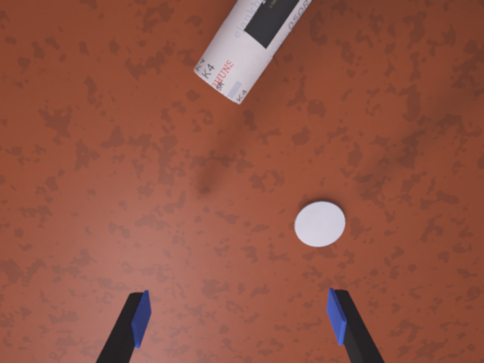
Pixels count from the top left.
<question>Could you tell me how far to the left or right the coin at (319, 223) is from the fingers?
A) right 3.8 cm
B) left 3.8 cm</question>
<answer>A</answer>
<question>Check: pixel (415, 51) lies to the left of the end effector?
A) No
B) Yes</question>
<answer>A</answer>
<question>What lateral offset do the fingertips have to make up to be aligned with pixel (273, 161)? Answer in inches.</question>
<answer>right 0.6 in</answer>
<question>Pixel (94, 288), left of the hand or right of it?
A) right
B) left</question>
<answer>B</answer>
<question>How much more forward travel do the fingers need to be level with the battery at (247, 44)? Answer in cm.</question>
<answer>2.4 cm</answer>
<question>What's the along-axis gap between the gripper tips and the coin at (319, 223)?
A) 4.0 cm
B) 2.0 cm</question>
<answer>A</answer>
